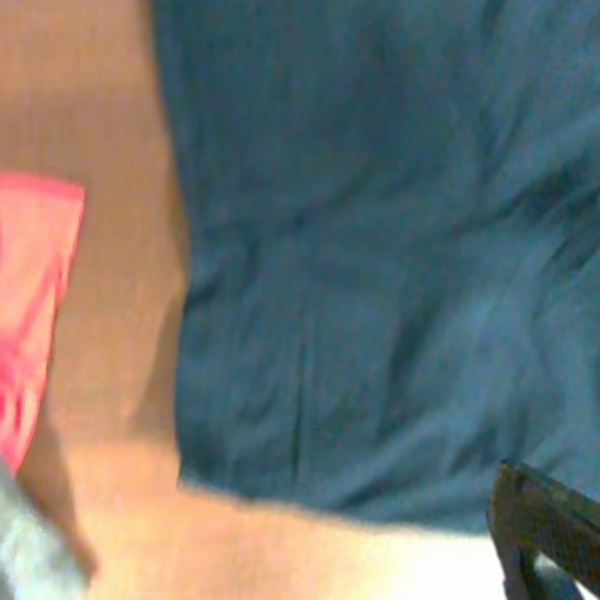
The TCP must translate sideways to align with the fabric at (437,327), by 6.4 inches right.
The approach-axis offset between the TCP and the fabric at (437,327) is 12.1 inches.
